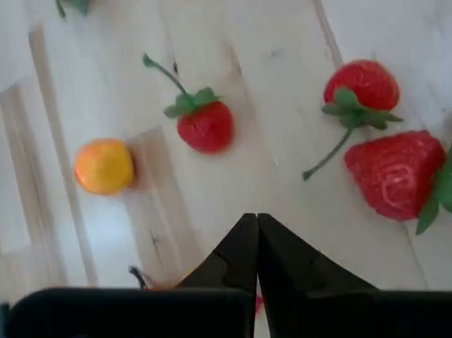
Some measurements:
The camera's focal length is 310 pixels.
Relative to the camera, the small orange fruit seen at (104, 165) sits at a depth of 15.5 cm.
A gripper closing on the small orange fruit seen at (104, 165) needs an opening of about 2.9 cm.
When the small strawberry seen at (205, 125) and the large strawberry seen at (397, 174) are compared by distance to the camera, the closer is the large strawberry.
